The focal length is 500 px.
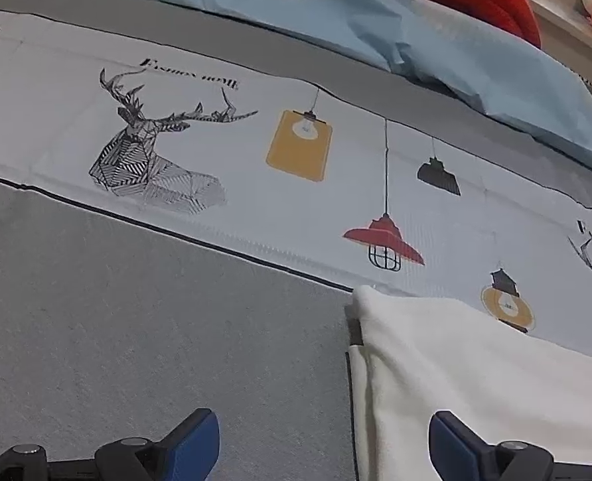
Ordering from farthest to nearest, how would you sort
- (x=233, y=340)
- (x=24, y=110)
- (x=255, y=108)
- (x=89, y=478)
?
(x=255, y=108)
(x=24, y=110)
(x=233, y=340)
(x=89, y=478)

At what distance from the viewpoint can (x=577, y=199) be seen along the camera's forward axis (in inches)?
26.41

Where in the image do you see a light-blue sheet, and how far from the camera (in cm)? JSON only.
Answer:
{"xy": [405, 34], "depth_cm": 73.9}

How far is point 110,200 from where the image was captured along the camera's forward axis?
0.387 meters

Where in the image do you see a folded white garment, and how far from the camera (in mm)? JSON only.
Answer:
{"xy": [506, 399], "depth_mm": 320}

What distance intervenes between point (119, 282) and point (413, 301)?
220 mm

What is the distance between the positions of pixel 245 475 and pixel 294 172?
11.74 inches

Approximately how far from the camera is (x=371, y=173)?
1.726ft

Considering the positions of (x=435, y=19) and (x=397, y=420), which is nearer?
(x=397, y=420)

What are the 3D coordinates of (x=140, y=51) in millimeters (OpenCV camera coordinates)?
(-197, -242, 572)

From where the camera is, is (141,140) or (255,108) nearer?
(141,140)

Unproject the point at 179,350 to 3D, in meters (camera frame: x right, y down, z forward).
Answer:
(-0.077, 0.071, 0.314)

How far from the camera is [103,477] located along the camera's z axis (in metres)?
0.080

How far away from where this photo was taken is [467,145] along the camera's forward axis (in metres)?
0.659

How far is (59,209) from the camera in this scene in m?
0.364

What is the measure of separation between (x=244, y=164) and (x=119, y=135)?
12.6 cm

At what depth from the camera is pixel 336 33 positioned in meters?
0.751

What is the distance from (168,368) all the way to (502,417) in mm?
231

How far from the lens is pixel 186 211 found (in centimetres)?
40.4

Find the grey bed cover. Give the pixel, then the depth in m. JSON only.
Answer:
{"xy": [40, 320], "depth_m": 0.296}
